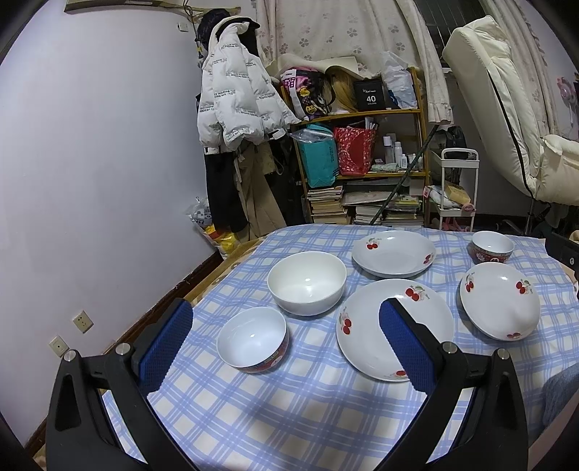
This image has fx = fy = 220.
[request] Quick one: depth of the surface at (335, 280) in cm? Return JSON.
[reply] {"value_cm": 39.8}
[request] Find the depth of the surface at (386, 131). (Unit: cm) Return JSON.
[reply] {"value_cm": 102.0}
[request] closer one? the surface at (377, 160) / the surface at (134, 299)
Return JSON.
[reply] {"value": "surface at (134, 299)"}
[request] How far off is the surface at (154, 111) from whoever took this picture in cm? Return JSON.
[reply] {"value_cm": 85.3}
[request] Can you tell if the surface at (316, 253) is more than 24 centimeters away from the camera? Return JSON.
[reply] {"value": true}
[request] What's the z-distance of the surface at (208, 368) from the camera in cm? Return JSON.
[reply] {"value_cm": 30.4}
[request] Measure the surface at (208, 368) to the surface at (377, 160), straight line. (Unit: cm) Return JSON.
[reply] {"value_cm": 115.5}
